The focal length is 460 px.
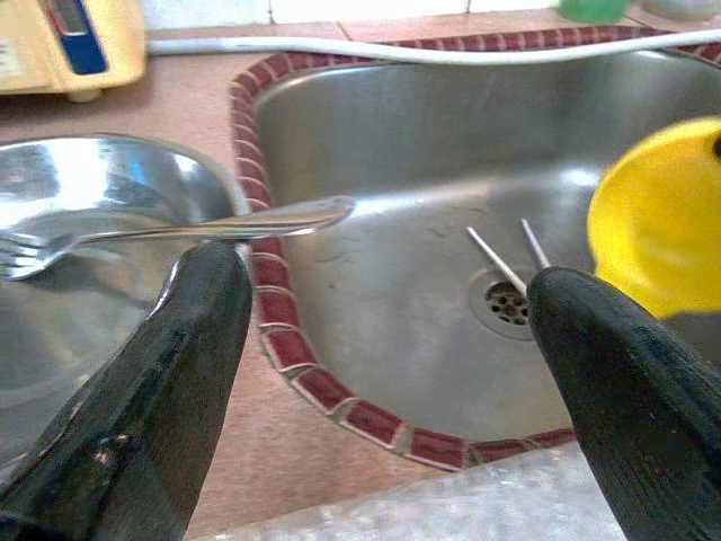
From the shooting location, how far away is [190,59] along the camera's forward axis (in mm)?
330

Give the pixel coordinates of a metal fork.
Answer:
(170, 236)

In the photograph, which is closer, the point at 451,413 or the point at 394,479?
the point at 394,479

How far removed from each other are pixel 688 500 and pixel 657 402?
1.3cm

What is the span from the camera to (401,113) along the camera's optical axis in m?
0.39

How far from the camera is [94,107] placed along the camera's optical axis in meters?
0.27

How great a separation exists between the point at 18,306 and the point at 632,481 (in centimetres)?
19.2

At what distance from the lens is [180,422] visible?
0.07 m

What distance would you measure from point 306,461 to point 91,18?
0.24 meters

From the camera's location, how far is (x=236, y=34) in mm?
369

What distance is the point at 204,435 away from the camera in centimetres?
7.5

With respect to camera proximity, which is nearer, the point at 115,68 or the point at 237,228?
the point at 237,228

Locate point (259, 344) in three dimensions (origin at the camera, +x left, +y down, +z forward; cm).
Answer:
(3.6, 2.6, 15.8)

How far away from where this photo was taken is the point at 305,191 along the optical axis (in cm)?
38.1

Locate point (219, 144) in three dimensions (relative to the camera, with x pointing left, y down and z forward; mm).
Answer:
(81, -70, 251)

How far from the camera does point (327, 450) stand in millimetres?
132

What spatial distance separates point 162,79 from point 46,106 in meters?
0.07

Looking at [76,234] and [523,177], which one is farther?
[523,177]
